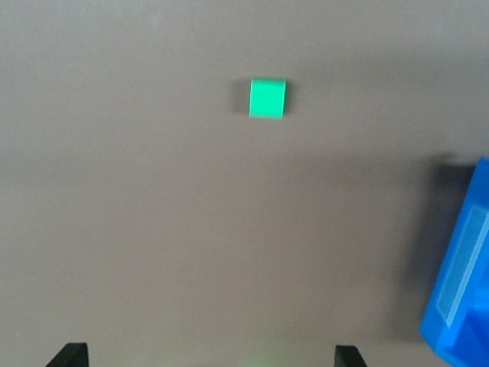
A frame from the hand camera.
What's the grasp width for the green cube @ (266, 100) in cm? Roughly is fine.
Answer:
4 centimetres
Estimate the distance between the camera and the green cube @ (266, 100).
A: 22 centimetres
B: 11 centimetres
C: 44 centimetres
D: 87 centimetres
Answer:
C
